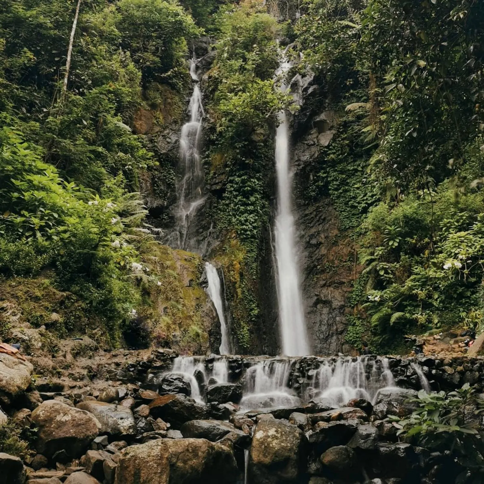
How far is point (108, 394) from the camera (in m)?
6.430
